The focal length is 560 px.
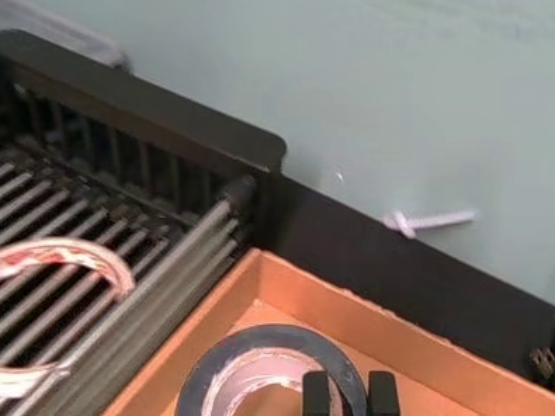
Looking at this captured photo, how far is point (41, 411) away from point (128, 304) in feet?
0.16

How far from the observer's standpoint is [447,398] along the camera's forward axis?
29.3cm

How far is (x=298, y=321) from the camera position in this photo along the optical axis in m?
0.33

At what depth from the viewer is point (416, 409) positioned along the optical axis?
287 millimetres

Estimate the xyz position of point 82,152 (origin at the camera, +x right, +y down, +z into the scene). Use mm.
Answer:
(-131, -37, 388)

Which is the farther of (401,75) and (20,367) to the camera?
(401,75)

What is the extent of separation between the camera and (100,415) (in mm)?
243

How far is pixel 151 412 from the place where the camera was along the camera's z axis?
0.867 feet

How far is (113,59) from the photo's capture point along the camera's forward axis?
0.44 m

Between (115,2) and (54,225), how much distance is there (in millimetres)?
193

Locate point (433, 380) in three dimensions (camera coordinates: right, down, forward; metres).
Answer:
(0.085, 0.094, 0.292)

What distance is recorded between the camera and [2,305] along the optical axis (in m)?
0.31

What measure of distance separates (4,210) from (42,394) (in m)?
0.19

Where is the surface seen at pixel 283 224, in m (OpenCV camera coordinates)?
(0.005, 0.012, 0.389)

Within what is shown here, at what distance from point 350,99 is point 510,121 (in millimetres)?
105

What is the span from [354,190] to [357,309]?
12.9 centimetres

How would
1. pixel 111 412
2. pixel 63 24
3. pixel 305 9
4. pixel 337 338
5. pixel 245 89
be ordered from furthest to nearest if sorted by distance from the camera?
pixel 63 24, pixel 245 89, pixel 305 9, pixel 337 338, pixel 111 412

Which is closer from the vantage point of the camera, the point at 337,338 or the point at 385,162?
the point at 337,338

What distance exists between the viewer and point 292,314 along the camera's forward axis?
0.33m

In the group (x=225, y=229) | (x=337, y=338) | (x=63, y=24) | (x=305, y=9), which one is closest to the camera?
(x=225, y=229)

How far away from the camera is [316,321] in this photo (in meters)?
0.32

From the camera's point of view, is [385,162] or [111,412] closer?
[111,412]

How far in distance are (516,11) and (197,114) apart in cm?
18.1
